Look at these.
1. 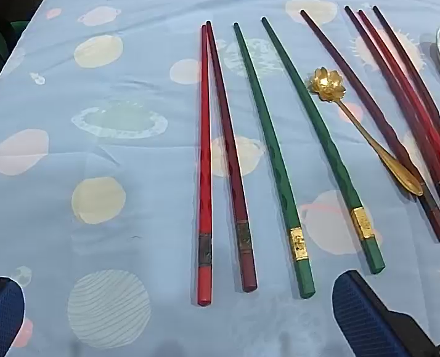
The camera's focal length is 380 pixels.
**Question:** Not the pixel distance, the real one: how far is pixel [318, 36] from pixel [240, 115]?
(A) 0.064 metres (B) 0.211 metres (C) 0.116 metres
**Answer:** (C)

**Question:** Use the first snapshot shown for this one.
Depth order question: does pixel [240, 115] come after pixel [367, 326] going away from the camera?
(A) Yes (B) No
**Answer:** (A)

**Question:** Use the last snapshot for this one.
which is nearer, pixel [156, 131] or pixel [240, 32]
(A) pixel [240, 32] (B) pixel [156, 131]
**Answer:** (B)

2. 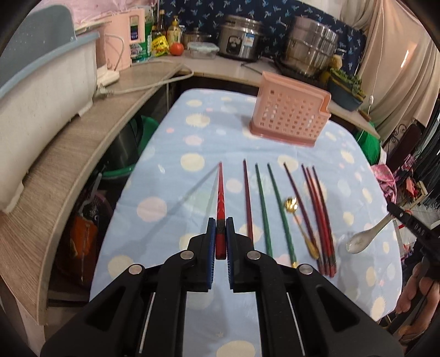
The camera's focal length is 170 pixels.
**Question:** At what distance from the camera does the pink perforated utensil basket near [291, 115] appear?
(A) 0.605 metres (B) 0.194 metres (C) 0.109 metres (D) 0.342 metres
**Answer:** (D)

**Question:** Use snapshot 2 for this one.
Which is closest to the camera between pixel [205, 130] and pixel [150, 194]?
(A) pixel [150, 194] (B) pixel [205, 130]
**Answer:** (A)

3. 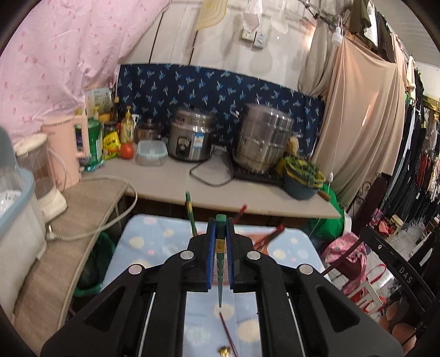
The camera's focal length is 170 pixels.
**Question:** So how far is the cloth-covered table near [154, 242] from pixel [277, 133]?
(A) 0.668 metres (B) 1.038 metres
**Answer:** (A)

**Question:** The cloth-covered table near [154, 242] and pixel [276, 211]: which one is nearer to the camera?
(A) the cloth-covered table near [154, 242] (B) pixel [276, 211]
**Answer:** (A)

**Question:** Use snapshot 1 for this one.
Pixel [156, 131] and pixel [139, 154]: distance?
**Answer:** 0.022 metres

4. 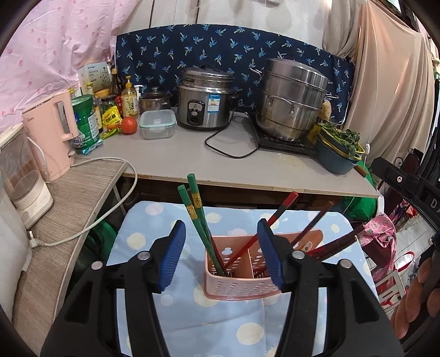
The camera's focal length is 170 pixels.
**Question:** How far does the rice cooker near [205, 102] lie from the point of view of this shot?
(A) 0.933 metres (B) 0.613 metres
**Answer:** (B)

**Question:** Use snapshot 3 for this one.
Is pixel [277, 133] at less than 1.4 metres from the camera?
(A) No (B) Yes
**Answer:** (B)

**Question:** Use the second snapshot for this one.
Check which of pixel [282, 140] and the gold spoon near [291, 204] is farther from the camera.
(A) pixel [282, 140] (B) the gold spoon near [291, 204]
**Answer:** (A)

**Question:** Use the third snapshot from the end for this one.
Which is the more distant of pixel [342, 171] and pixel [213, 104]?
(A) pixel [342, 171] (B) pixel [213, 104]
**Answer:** (B)

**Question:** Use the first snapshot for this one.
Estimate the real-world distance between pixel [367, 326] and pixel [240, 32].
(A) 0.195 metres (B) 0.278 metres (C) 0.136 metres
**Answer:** (B)

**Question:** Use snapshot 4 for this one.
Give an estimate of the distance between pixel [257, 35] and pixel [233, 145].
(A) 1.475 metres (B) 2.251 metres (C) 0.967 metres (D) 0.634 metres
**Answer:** (D)

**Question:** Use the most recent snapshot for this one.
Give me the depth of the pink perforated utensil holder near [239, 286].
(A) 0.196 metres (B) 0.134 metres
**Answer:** (A)

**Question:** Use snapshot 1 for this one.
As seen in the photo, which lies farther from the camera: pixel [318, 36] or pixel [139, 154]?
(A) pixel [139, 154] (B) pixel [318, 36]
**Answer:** (B)

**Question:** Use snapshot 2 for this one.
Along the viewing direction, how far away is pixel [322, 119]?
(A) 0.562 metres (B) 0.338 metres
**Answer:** (B)

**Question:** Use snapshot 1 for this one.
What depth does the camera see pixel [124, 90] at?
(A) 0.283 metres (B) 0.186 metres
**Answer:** (A)

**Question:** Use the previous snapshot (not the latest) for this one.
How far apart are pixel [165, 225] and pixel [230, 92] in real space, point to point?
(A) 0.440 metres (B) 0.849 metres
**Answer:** (B)

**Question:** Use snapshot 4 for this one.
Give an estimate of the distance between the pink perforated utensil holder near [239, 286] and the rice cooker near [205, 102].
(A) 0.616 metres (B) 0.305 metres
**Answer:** (A)

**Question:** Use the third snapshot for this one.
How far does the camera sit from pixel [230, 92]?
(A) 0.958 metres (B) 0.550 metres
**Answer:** (A)

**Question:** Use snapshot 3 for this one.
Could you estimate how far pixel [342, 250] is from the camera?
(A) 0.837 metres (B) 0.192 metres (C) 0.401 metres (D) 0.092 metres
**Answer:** (A)

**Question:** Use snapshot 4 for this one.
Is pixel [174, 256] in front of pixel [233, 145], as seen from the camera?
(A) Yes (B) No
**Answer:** (A)

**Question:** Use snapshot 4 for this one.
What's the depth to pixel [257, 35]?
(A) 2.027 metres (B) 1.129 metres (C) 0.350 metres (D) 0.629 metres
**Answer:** (D)

